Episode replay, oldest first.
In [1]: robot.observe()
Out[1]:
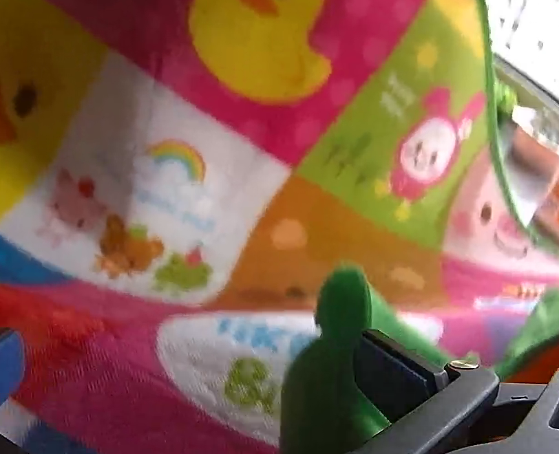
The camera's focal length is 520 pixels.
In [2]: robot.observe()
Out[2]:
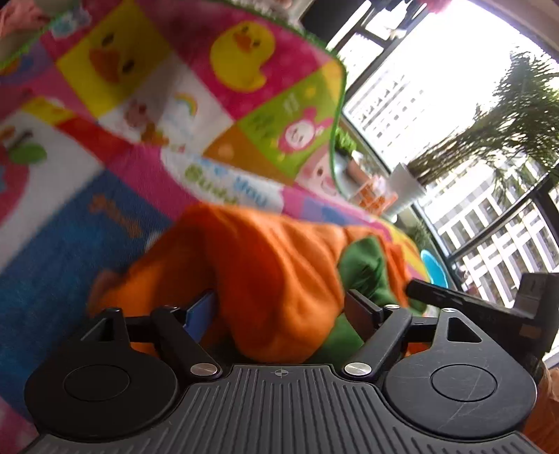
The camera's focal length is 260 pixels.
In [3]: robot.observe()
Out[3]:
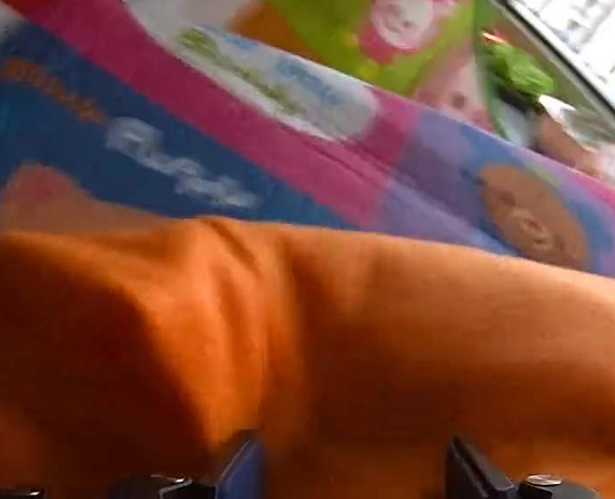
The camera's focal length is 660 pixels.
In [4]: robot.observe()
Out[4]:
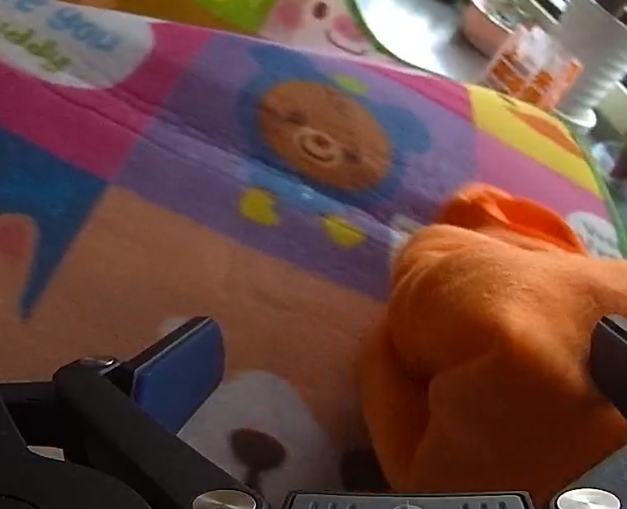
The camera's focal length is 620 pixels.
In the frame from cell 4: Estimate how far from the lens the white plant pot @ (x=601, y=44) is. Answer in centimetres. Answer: 159.2 centimeters
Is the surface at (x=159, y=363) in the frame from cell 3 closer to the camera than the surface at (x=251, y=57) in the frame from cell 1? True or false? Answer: True
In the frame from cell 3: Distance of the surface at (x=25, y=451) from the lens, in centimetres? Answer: 12.6 centimeters
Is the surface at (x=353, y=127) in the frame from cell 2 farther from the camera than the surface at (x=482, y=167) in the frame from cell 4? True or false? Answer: True
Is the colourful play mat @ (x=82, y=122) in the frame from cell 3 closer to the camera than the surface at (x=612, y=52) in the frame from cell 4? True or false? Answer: True
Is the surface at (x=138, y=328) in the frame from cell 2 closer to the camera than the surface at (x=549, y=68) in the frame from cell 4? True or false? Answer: True
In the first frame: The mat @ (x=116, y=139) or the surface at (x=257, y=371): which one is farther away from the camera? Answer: The mat @ (x=116, y=139)
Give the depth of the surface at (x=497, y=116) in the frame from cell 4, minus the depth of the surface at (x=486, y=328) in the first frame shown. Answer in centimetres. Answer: 18.0 centimeters
